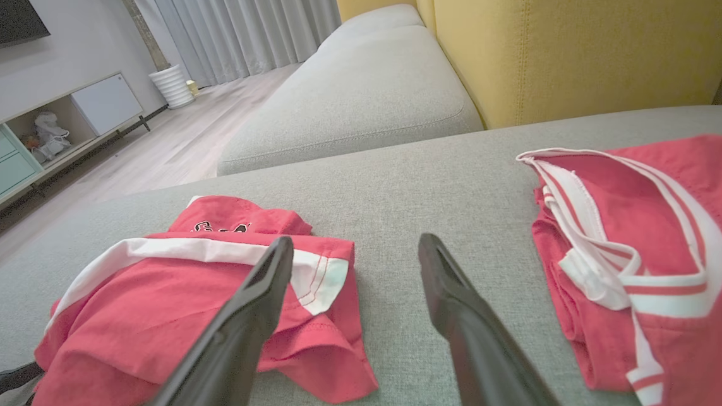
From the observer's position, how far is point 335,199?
32.4 centimetres

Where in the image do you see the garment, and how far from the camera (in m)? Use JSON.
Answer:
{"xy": [199, 296], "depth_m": 0.191}

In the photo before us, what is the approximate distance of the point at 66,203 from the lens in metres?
1.72

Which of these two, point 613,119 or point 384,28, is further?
point 384,28

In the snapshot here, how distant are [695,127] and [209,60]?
439.4 cm

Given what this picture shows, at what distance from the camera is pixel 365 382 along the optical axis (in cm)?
16.0

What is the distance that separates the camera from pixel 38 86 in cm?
212.0

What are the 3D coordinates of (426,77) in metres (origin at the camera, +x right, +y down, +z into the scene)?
(0.145, -0.279, 0.715)

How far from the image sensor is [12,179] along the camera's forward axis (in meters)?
1.65

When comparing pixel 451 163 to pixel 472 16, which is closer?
pixel 451 163

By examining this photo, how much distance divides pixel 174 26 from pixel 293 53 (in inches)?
54.94

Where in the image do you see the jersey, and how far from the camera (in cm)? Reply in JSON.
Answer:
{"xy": [661, 252], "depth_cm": 16.8}

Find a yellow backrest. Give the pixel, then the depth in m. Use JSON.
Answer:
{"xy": [578, 31], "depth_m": 0.417}

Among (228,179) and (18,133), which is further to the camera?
(18,133)

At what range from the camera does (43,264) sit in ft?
1.25

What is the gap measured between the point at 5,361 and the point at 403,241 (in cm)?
37.8

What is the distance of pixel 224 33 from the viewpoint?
11.755 feet

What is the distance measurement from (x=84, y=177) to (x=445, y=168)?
2625 millimetres

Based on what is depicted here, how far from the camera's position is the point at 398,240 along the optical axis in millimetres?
251

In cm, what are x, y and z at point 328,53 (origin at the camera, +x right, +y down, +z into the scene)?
(-12.6, -58.3, 123.9)
